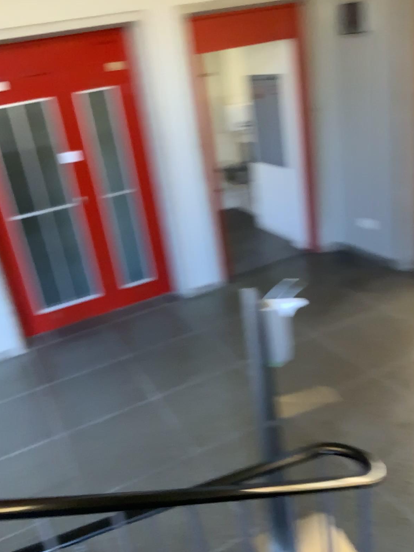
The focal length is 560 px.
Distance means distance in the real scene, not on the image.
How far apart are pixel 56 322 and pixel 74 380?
0.87m

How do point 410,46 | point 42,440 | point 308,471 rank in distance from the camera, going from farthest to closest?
point 410,46 > point 42,440 > point 308,471

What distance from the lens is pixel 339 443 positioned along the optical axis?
9.95 ft

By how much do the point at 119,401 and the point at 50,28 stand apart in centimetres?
277

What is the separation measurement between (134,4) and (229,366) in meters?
2.91

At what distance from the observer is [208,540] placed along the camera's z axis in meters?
2.64

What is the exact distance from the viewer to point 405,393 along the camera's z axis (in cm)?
350

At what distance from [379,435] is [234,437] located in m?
0.83

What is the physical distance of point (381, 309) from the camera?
4.57 meters

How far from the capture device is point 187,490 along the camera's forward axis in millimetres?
1528

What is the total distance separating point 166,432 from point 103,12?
316 cm

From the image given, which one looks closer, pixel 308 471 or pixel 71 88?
pixel 308 471

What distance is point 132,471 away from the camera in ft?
10.5

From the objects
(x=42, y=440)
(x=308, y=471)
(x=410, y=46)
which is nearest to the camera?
(x=308, y=471)

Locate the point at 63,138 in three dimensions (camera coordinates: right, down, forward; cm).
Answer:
(-119, -115, 474)

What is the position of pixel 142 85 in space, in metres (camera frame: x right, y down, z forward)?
(-0.53, -1.58, 4.73)

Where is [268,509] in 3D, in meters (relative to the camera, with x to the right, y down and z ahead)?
(0.30, 1.11, 2.67)

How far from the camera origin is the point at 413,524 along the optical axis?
8.45 feet

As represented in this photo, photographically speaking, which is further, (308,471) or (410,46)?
(410,46)

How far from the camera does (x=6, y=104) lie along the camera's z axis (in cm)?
447

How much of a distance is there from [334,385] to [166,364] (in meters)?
1.28

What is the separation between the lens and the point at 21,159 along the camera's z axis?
4.64m
